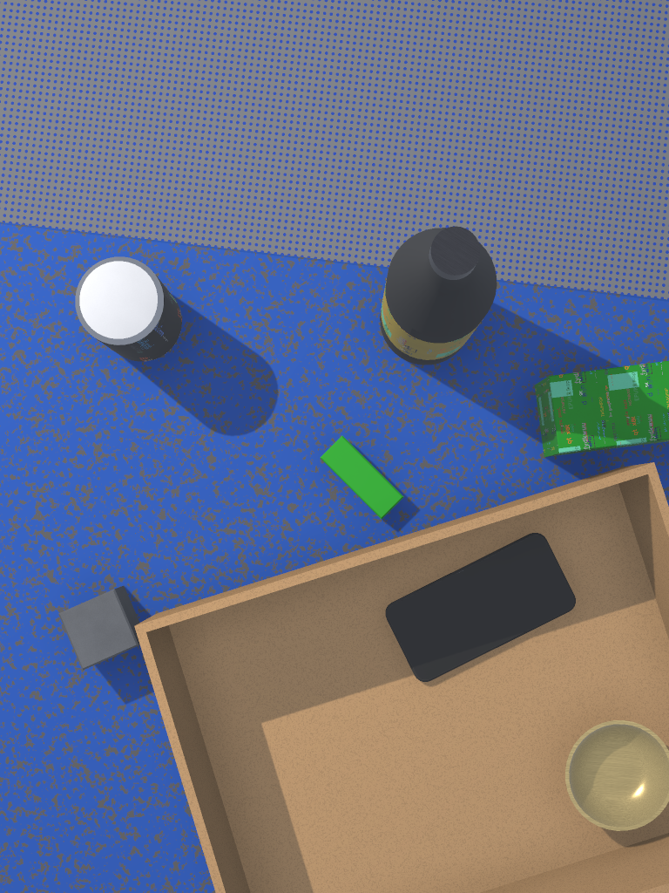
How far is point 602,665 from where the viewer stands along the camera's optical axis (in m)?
1.114

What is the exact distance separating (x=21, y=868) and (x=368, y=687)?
12.54 inches

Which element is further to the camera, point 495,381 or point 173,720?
point 495,381

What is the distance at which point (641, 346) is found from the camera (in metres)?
1.128

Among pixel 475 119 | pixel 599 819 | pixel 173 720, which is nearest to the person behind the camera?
pixel 173 720

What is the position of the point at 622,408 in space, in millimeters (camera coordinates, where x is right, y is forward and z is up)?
(220, 1046, 29)

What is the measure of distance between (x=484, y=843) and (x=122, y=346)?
19.41 inches

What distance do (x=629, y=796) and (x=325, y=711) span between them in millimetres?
255

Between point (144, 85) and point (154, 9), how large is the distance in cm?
12.0

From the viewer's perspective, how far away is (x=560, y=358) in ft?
3.702

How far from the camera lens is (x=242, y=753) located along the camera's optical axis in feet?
3.650

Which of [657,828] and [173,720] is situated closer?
[173,720]

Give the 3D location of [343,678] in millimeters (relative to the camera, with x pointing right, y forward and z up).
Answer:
(7, 1115, -189)

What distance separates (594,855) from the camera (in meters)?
1.107

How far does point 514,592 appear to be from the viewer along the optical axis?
1.109m

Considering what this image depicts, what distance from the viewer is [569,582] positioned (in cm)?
111.7

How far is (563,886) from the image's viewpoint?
1057mm
